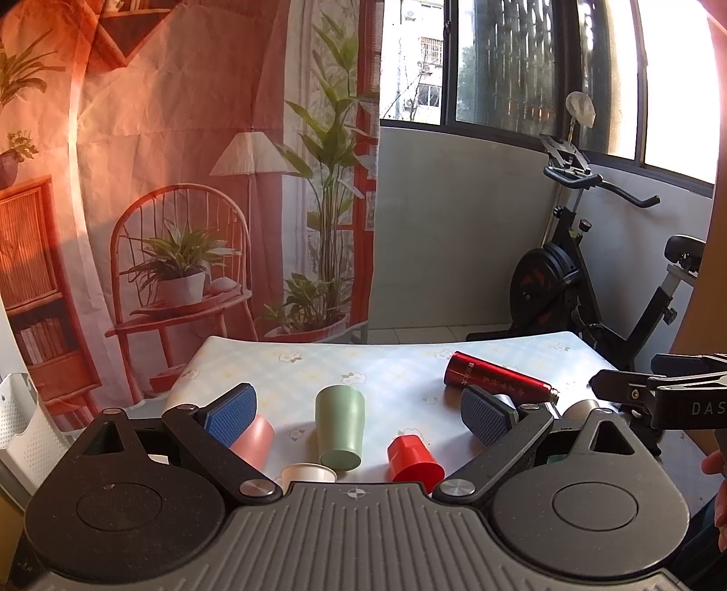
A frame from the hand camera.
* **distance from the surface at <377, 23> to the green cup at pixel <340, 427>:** 121 cm
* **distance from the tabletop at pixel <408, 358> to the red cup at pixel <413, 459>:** 30 cm
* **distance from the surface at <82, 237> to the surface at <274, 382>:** 57 cm
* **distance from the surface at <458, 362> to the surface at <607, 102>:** 162 cm
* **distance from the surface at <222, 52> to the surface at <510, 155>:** 130 cm
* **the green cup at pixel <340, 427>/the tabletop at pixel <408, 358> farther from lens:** The tabletop
